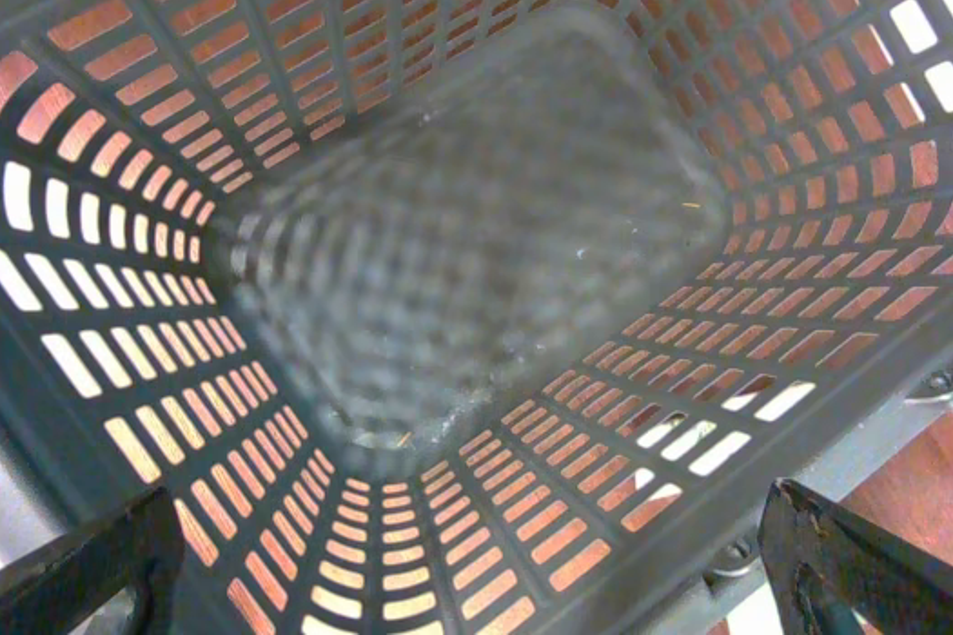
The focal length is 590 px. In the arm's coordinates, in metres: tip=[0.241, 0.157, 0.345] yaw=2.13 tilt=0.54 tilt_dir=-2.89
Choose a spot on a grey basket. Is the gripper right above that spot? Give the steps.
Grey basket: pixel (474, 254)
Spot straight below the gripper: (391, 380)
Offset right in the picture ≈ 0.059 m
Offset up in the picture ≈ 0.093 m
Picture right, in the arm's axes = (cos(yaw), sin(yaw)) = (cos(2.13), sin(2.13)) = (-0.531, 0.848)
Picture up, in the arm's axes = (-sin(yaw), cos(yaw)) = (-0.848, -0.531)
Move = offset right × picture right + offset up × picture up = 0.059 × (-0.531, 0.848) + 0.093 × (-0.848, -0.531) = (-0.110, 0.001) m
New position = tip + move = (0.241, 0.157) + (-0.110, 0.001) = (0.131, 0.158) m
Distance to move = √((-0.110)² + 0.001²) = 0.110 m
Lined up (within 0.02 m)? 0.110 ≥ 0.02, so no
